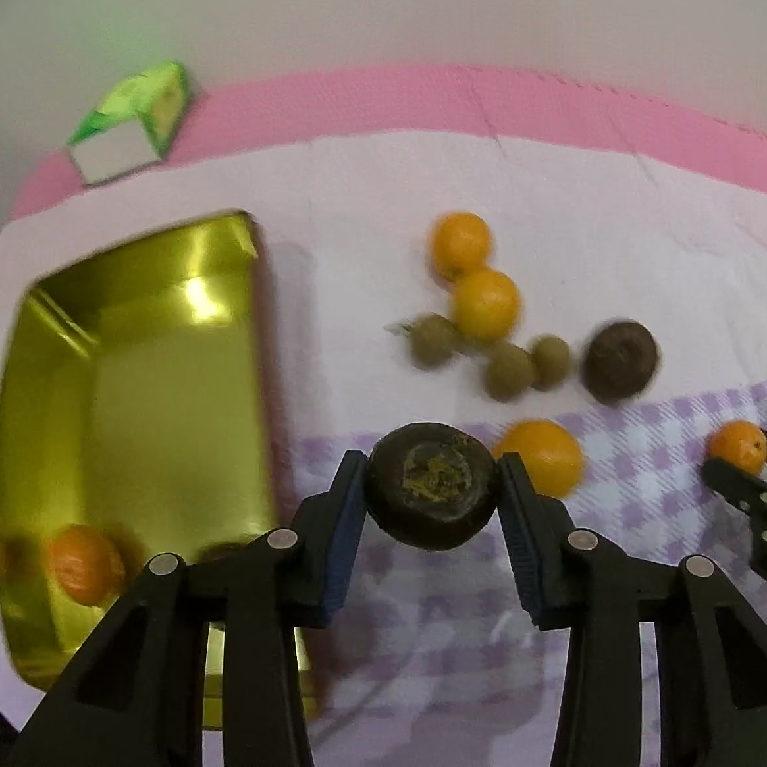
[request] left or right: which way does the dark brown fruit at (x=434, y=482) go to reach the golden tin tray at (x=133, y=423)?
[reply] left
[request] If the robot picked up the golden tin tray at (x=133, y=423) and set it down at the dark brown fruit at (x=434, y=482), would the object move farther from the camera or closer to the camera?
[reply] closer
[request] Looking at this image, is the dark brown fruit at (x=434, y=482) narrow enough for a gripper whose fingers open to 25 mm? (yes/no)
[reply] no
